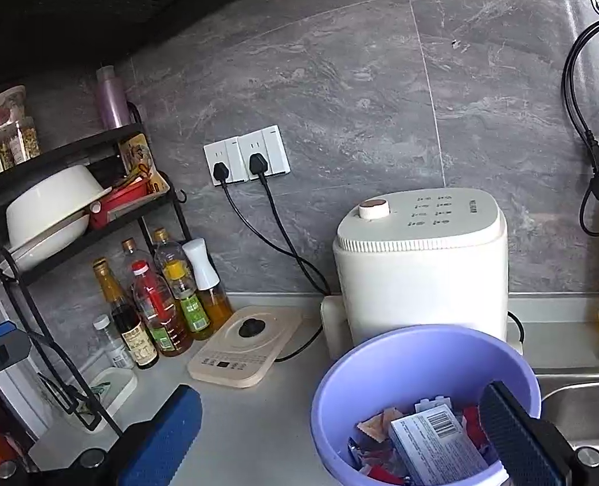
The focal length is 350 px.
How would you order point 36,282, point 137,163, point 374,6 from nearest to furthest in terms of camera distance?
point 374,6, point 36,282, point 137,163

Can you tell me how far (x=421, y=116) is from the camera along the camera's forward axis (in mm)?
487

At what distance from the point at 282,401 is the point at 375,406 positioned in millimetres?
211

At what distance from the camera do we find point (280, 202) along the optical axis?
661 millimetres

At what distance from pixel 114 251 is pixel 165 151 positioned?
269 millimetres

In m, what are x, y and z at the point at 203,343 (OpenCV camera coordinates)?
(-0.217, 0.218, 0.744)

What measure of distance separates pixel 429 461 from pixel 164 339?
2.006 ft

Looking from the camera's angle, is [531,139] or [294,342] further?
[294,342]

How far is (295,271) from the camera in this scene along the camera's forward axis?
711mm

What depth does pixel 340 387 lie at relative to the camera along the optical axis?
31.6cm

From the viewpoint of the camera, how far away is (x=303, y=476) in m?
0.374

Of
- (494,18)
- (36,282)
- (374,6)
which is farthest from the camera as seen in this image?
(36,282)

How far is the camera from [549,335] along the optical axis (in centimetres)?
45.8

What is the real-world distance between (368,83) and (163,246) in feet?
1.793

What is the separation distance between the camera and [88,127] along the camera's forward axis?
709 mm

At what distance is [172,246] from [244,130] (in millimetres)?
311

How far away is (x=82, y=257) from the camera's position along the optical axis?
2.295ft

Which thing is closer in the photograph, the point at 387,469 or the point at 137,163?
the point at 387,469

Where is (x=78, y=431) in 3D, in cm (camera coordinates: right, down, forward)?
(-46.4, 35.8, 53.6)

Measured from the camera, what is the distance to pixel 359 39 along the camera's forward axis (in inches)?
18.74

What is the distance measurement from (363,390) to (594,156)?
45.3cm

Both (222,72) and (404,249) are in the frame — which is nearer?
(404,249)

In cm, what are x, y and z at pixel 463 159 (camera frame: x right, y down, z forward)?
(24.3, -13.3, 48.3)
